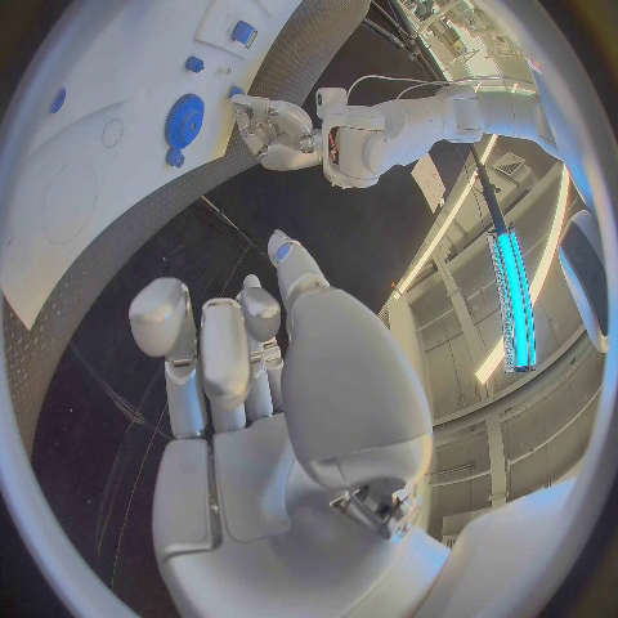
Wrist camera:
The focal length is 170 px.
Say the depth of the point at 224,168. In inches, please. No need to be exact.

The z-distance from the camera to the point at 224,168 is 13in.

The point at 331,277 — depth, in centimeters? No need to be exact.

Seen from the camera, the point at 331,277 lies at a depth of 109cm.

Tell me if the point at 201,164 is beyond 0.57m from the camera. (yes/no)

no

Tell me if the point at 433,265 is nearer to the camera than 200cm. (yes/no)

no

